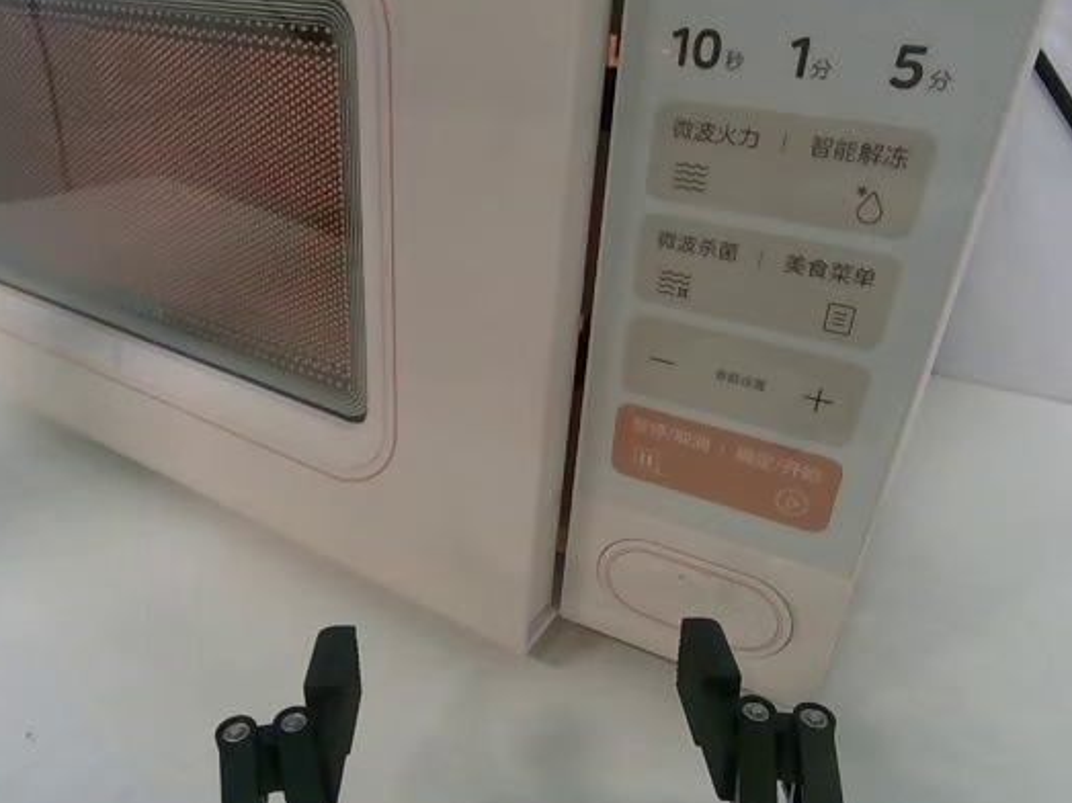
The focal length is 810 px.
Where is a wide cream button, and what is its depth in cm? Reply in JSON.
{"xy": [681, 590], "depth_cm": 24.0}
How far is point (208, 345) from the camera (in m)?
0.296
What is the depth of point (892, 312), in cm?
18.0
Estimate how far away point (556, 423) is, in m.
0.229
